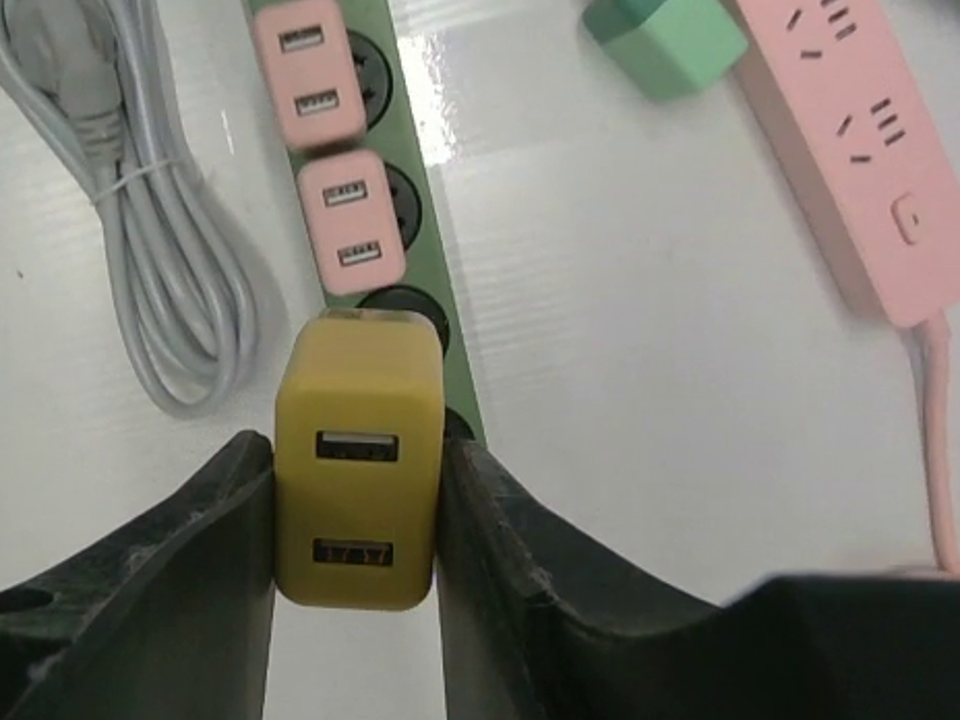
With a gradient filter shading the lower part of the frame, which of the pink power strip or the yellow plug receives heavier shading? the yellow plug
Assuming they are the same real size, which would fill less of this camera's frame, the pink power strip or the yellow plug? the pink power strip
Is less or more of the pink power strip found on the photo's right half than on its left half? more
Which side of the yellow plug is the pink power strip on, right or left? right
